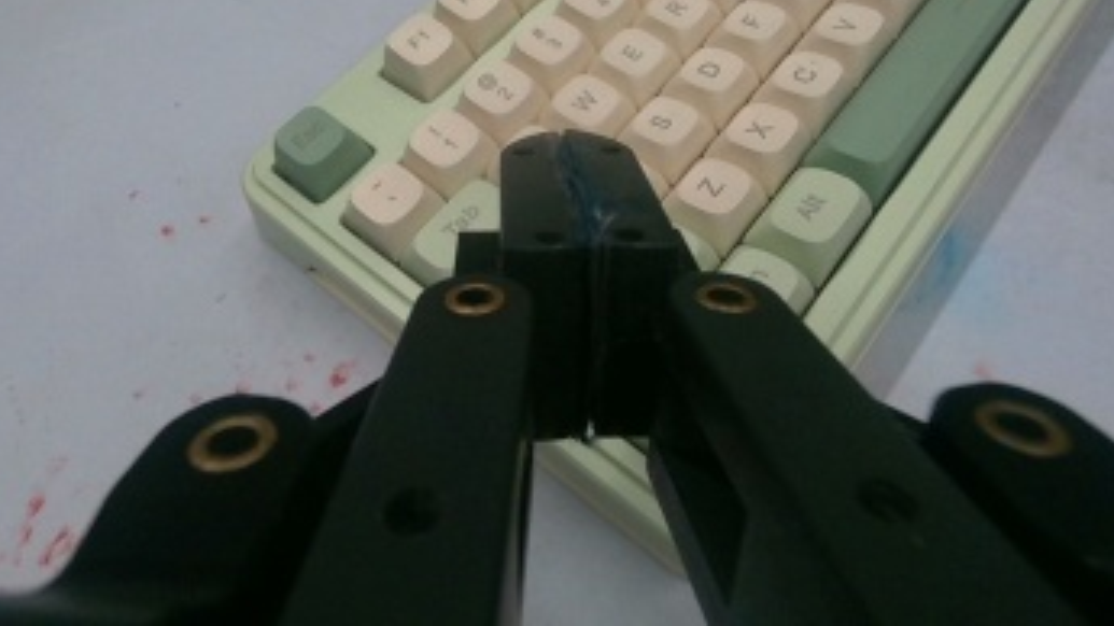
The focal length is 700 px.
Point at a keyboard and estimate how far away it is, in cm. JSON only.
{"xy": [776, 14], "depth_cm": 16.9}
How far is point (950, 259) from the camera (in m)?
0.159
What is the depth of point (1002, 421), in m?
0.061
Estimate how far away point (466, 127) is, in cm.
16.3
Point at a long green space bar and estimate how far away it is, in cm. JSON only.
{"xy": [866, 146], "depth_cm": 14.6}
